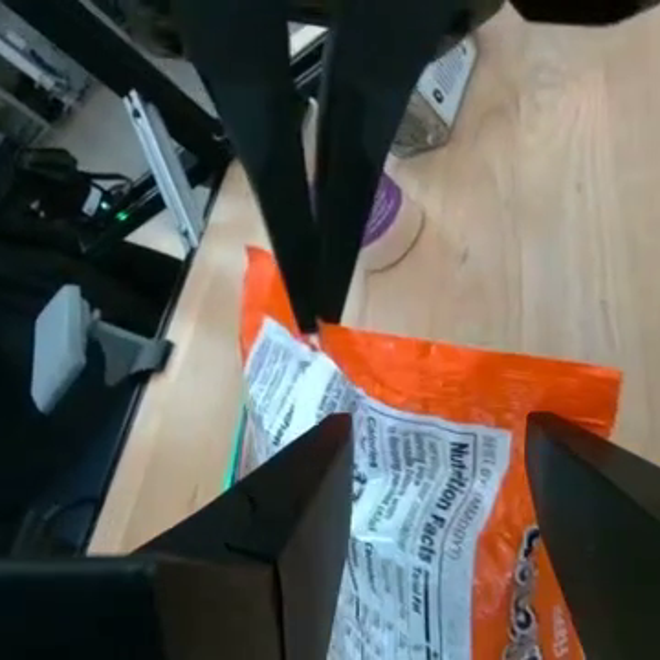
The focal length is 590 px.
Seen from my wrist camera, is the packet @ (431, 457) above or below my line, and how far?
From the hand camera's perspective, the packet @ (431, 457) is offset from the gripper centerline by 1 centimetre down.
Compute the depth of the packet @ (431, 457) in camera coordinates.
The z-distance from the camera to the packet @ (431, 457) is 12 centimetres.
